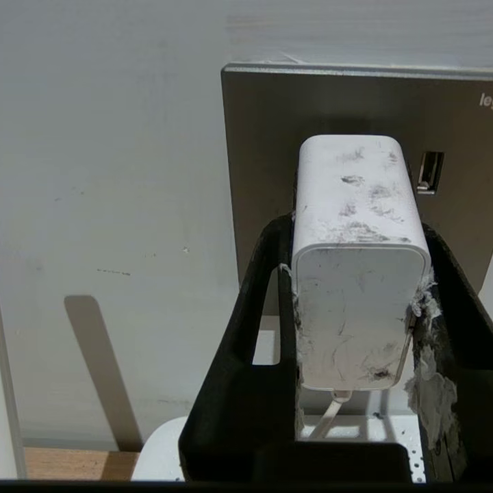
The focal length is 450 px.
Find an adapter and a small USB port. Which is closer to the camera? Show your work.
Adapter: at (354, 273), depth ≈ 9.8 cm
Small USB port: at (430, 170), depth ≈ 13.6 cm
Depths: 9.8 < 13.6
Closer: adapter
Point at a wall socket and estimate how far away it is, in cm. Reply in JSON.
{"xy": [474, 157], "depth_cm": 13.4}
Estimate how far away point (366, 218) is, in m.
0.100
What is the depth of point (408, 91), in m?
0.124
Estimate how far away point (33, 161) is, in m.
0.143
